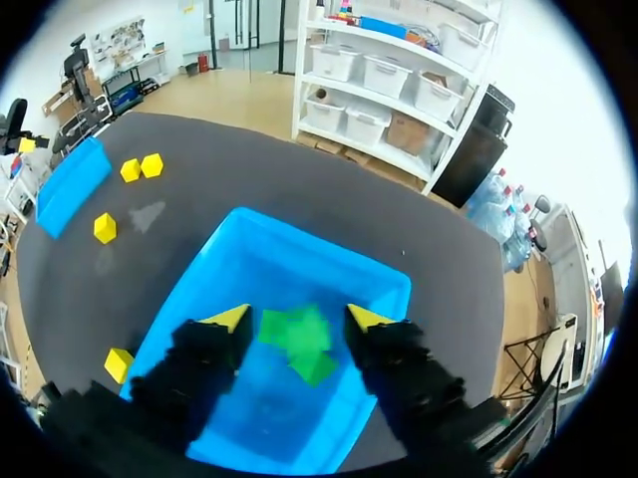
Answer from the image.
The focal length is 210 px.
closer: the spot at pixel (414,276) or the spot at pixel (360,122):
the spot at pixel (414,276)
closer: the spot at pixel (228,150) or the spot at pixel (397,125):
the spot at pixel (228,150)
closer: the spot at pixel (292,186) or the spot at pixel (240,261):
the spot at pixel (240,261)
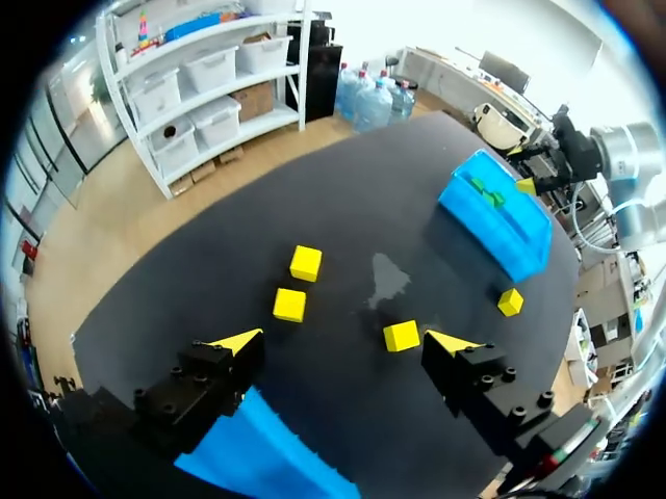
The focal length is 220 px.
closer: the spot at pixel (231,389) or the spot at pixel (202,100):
the spot at pixel (231,389)
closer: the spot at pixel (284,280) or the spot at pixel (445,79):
the spot at pixel (284,280)
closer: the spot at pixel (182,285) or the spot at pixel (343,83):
the spot at pixel (182,285)
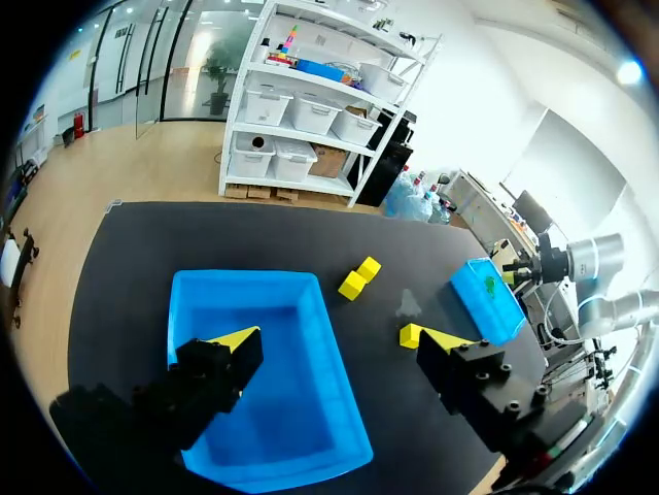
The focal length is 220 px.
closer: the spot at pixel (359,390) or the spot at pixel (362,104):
the spot at pixel (359,390)
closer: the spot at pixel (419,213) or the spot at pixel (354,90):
the spot at pixel (354,90)
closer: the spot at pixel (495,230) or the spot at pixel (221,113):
the spot at pixel (221,113)
